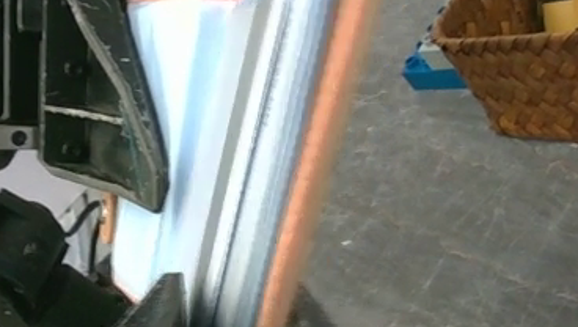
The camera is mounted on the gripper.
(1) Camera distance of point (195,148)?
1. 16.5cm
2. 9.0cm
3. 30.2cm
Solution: 1
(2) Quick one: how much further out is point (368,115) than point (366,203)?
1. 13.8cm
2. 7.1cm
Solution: 2
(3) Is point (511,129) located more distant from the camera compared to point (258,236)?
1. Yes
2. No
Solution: 1
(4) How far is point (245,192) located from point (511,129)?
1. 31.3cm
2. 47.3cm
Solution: 1
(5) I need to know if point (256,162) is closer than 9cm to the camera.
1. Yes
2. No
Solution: 2
